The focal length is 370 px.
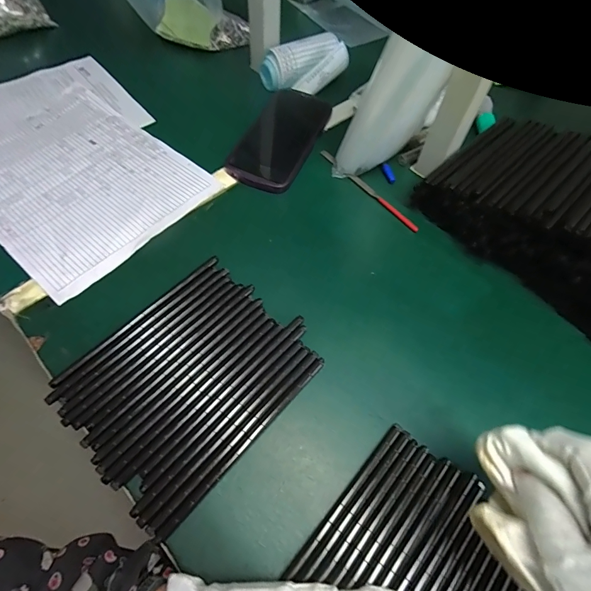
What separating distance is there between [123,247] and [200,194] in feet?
0.327

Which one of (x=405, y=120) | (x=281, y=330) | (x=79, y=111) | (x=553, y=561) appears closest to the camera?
(x=553, y=561)

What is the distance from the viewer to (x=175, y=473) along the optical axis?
0.869 ft

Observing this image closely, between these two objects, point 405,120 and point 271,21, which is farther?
point 271,21

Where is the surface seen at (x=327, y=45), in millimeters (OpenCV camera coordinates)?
(44, -342, 504)

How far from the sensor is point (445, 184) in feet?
1.227

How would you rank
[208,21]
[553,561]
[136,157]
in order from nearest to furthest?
[553,561], [136,157], [208,21]

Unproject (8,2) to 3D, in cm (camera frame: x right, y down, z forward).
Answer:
(-44.7, -45.6, 57.4)

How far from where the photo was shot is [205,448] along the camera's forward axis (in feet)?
0.902

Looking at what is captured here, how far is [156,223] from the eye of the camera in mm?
387

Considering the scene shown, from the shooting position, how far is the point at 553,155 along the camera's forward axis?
1.296 feet

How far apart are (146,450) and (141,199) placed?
0.867ft

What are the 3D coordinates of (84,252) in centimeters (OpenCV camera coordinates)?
(-21.2, -4.3, 36.8)

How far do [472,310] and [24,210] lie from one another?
0.480m

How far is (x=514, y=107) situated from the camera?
65.0 cm

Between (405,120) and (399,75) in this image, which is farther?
(405,120)

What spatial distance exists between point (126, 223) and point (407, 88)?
0.306 meters

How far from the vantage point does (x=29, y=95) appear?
0.521m

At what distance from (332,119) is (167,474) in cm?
45.2

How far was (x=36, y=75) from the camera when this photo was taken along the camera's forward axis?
21.34 inches

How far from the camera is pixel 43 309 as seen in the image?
1.093 ft

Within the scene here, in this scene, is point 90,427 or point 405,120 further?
point 405,120

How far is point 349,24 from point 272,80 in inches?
11.17
